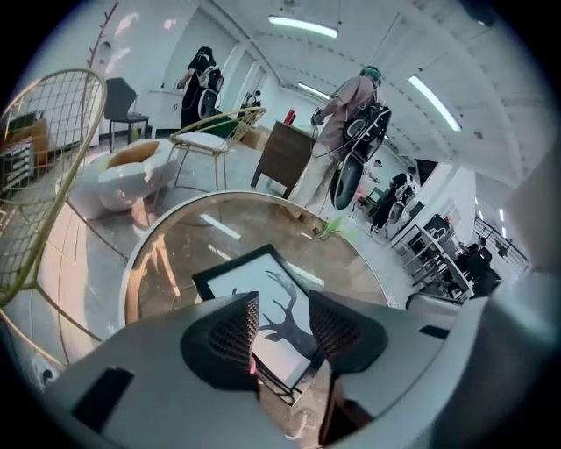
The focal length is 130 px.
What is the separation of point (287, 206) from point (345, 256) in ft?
0.875

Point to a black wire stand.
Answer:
(279, 384)

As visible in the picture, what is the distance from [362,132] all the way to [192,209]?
101.1 cm

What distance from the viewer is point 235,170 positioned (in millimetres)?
1628

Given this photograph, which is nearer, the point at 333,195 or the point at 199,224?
the point at 199,224

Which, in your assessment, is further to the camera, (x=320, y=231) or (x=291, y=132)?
(x=291, y=132)

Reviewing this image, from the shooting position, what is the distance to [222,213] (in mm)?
333

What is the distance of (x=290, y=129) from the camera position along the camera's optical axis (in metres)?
1.056

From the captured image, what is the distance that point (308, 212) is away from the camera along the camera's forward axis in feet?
1.587

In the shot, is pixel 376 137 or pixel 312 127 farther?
pixel 312 127

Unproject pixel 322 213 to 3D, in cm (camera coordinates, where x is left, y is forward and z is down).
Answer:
(-39.2, 124.3, -11.4)

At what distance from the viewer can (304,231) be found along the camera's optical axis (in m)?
0.465

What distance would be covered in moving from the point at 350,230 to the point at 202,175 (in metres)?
2.051

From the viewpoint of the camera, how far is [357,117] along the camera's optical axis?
0.674m

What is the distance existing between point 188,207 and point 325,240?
0.415 metres

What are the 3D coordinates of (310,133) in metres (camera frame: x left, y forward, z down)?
(-0.262, 1.037, -0.826)

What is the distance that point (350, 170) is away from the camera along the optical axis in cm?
93.1

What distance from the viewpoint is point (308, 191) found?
110.3 cm
